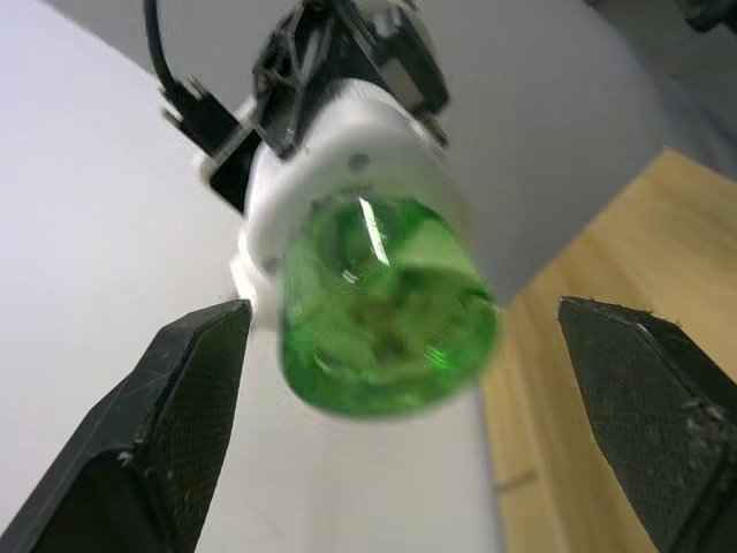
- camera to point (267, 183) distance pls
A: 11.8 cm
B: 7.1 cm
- A: 11.8 cm
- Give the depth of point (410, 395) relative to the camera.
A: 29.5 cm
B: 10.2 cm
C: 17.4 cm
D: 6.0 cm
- B: 10.2 cm
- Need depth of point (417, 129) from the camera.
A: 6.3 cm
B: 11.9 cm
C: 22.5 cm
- B: 11.9 cm
